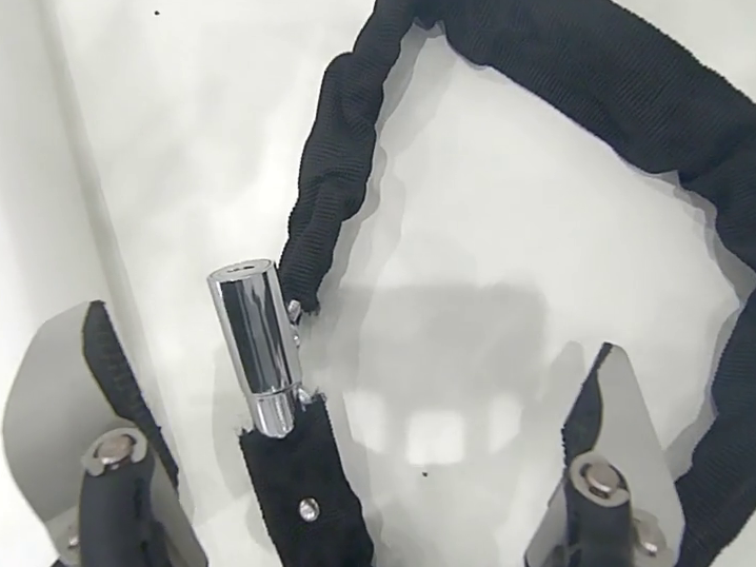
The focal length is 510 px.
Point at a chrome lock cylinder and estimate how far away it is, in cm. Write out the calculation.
Position in the image: (256, 357)
Endpoints: (241, 263), (292, 429)
Span in pixels = √((292 − 241)² + (429 − 263)²) = 174 px
True span ≈ 4.8 cm
Depth = focal length × true span / span in pixels = 510 × 4.8 / 174 = 14.1 cm
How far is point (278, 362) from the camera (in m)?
0.138
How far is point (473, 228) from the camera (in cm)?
16.8
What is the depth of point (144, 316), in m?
0.183
